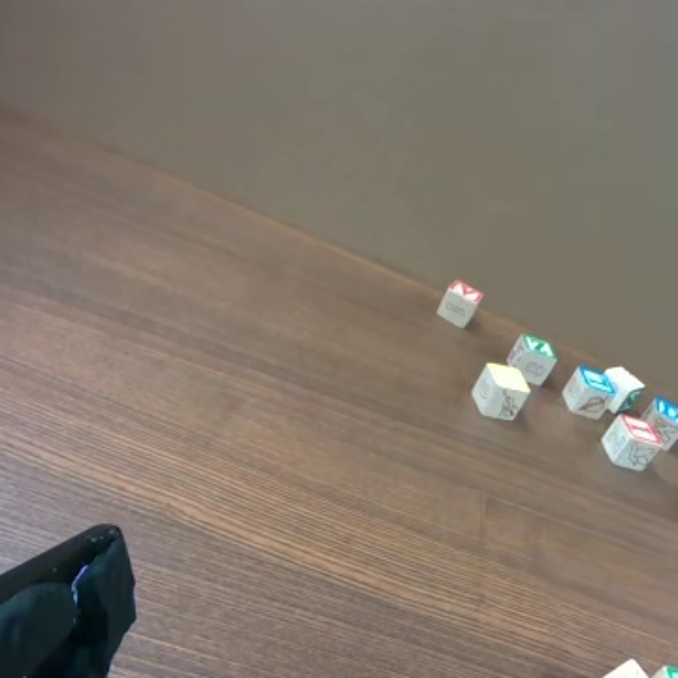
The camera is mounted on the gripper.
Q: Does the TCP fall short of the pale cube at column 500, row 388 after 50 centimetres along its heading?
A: No.
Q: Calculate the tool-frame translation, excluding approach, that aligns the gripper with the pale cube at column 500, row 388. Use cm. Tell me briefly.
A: The gripper should go 5.1 centimetres right and 16.3 centimetres down.
